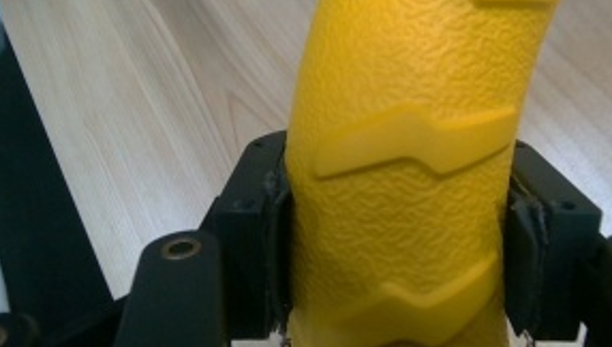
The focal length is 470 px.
What's the camera depth reading for the surface at (283, 97)?
A) 40.9 centimetres
B) 7.2 centimetres
C) 22.9 centimetres
D) 12.8 centimetres
C) 22.9 centimetres
Which is farther from the spot the photo was taken from, the surface at (210, 185) or the surface at (608, 249)?
A) the surface at (608, 249)
B) the surface at (210, 185)
B) the surface at (210, 185)
Looking at this photo, is the surface at (401, 174) or the surface at (202, 106) farther from where the picture was taken?
A) the surface at (202, 106)
B) the surface at (401, 174)
A) the surface at (202, 106)
How far into the scene is the surface at (394, 326), counting from the camera?
A) 4.6 centimetres
B) 11.6 centimetres
C) 7.3 centimetres
D) 2.9 centimetres
C) 7.3 centimetres
Where along the depth axis is the surface at (478, 198), counting from the camera?
A) 6.8 centimetres
B) 12.9 centimetres
C) 24.3 centimetres
D) 3.6 centimetres
A) 6.8 centimetres
